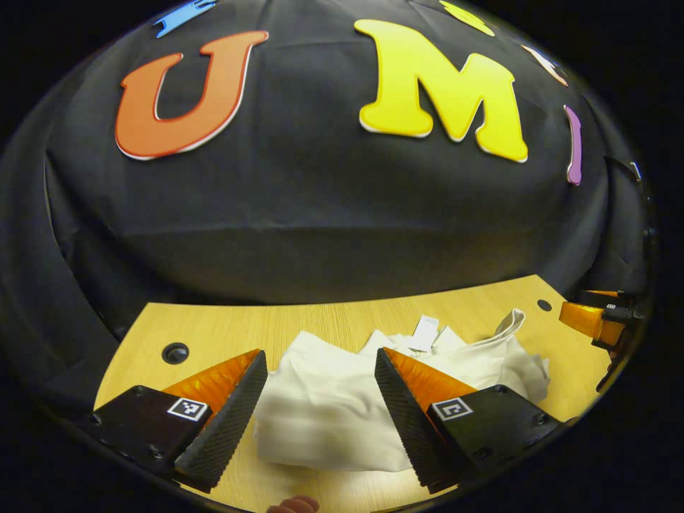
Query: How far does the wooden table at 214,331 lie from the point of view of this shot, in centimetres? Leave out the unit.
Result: 34.1
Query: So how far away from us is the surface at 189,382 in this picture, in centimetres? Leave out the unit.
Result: 8.0
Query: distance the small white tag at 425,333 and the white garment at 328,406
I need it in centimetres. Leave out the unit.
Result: 21.7
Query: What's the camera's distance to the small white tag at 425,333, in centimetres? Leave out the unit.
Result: 36.1
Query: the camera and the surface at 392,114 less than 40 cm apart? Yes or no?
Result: yes
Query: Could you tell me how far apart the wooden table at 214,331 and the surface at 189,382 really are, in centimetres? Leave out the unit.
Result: 31.2
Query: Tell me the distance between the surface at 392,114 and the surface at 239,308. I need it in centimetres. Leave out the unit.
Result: 47.3
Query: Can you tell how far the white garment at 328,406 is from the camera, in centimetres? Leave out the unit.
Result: 23.4
